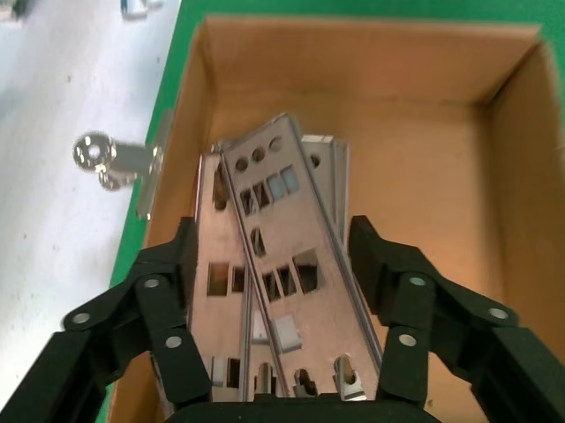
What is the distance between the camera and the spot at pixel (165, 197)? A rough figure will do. The depth is 20 cm.
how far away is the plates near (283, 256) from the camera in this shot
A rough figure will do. Close to 20 cm.
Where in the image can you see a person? No person in view, so I can't say.
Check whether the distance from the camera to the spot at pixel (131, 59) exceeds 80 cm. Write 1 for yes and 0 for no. 0
